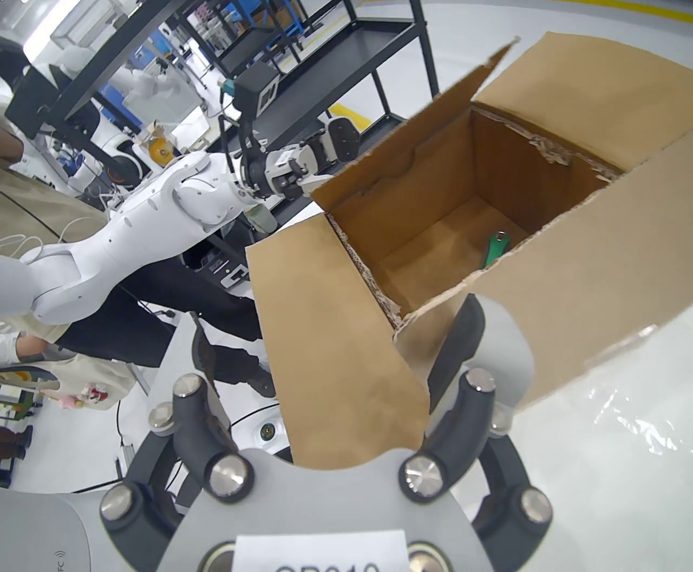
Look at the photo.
**Can you tell how much farther the camera is from the spot at (x=280, y=314) than from the spot at (x=426, y=538) in cm?**
23.1 cm

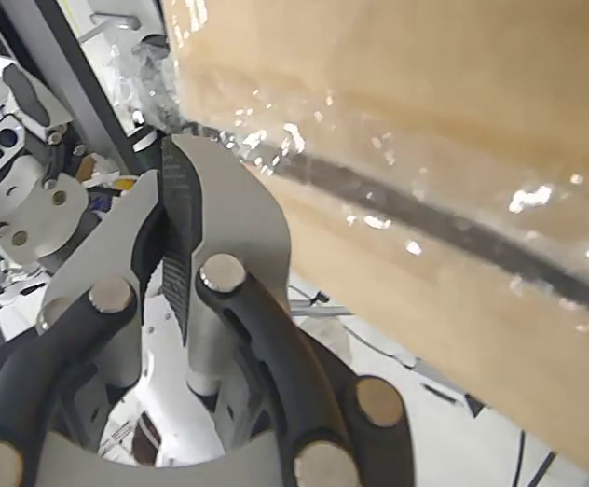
**Can you tell how much farther the camera is from the spot at (x=548, y=266) than from the spot at (x=398, y=419) in cm?**
5.2 cm

